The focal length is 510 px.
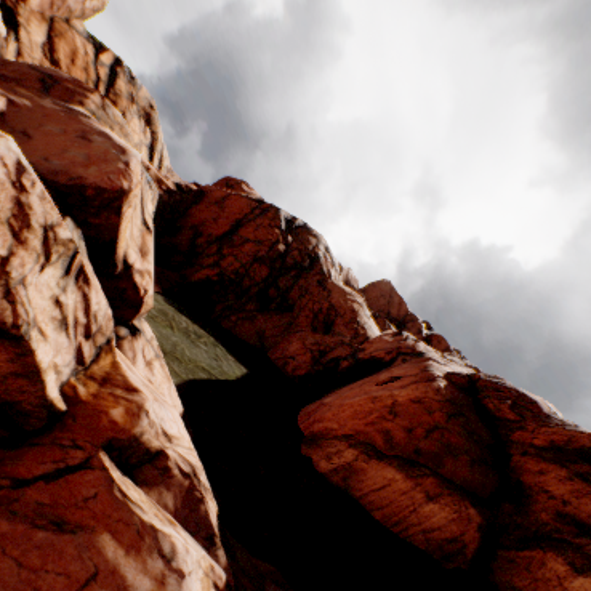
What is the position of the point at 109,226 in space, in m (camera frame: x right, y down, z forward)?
(-4.65, -1.64, 12.94)

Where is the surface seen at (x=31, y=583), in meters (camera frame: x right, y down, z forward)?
(-4.32, 4.72, 7.51)

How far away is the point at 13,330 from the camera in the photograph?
915 cm

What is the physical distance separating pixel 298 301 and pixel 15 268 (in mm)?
28144

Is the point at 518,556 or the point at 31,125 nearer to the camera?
the point at 31,125

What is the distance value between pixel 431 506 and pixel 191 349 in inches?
501

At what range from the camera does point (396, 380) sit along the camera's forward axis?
23.3 metres

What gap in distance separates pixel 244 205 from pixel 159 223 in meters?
6.79

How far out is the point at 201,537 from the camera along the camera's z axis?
10.5 meters

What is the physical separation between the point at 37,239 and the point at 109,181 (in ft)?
9.88

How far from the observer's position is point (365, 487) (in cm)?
1884

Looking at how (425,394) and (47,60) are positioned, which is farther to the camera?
(47,60)

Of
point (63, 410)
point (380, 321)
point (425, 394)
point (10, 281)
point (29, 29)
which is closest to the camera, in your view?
point (10, 281)

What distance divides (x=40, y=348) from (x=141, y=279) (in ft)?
17.1

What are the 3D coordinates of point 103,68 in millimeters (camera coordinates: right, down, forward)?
(-20572, -23634, 57781)

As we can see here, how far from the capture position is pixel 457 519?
18.0 m

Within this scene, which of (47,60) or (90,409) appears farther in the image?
(47,60)

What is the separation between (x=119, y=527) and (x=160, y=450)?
2.43 meters

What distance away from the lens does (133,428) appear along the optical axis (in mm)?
10930

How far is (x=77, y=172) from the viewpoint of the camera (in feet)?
40.1

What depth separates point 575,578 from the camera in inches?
639

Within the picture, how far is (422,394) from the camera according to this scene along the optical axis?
20918mm

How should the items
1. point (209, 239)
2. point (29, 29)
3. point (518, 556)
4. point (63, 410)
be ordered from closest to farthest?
point (63, 410)
point (518, 556)
point (209, 239)
point (29, 29)
